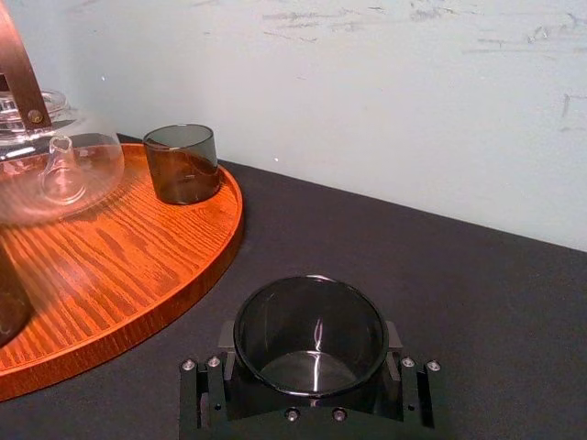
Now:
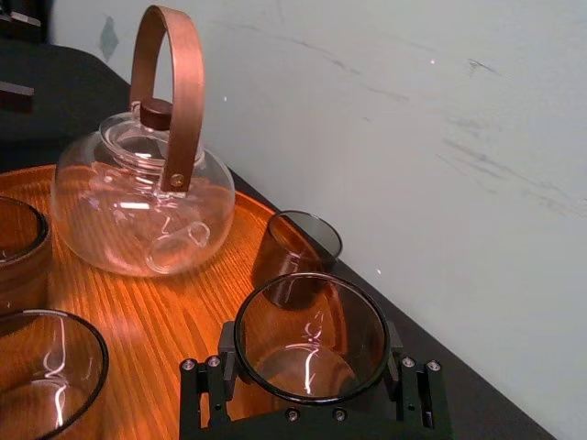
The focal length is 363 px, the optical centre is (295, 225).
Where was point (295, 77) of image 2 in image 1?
[141, 25]
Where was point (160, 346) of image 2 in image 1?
[77, 254]
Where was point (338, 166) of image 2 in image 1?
[206, 85]
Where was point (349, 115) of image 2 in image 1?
[193, 35]
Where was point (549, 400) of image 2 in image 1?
[426, 190]
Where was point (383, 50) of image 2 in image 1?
out of view
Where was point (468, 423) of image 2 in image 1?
[361, 228]
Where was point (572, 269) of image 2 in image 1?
[390, 71]
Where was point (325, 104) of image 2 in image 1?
[172, 36]
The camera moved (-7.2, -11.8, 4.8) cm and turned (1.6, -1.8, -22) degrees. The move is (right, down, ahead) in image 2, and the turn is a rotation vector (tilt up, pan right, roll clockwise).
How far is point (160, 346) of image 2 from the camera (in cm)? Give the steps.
Same point in image 1: (77, 254)
Lens distortion: small
Without the rotation = (77, 254) rotated by (-1.6, 1.8, 22) degrees = (95, 183)
Shift in y = 183 - 346 = -163 px
Pixels from centre = 183 - 225 = -42 px
Depth = (focal length × move down - pixels from centre × move ahead) / shift = (363 × (-11.8) - (-42) × 4.8) / (-163) = (-4283.4 - (-201.6)) / (-163) = -4081.8 / (-163) = 25.0 cm
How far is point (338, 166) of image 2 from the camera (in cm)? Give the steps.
Same point in image 1: (206, 85)
Lens distortion: small
Without the rotation = (206, 85) rotated by (-1.6, 1.8, 22) degrees = (275, 76)
Shift in y = 76 - 166 = -90 px
Pixels from centre = 76 - 225 = -149 px
Depth = (focal length × move down - pixels from centre × move ahead) / shift = (363 × (-11.8) - (-149) × 4.8) / (-90) = (-4283.4 - (-715.2)) / (-90) = -3568.2 / (-90) = 39.6 cm
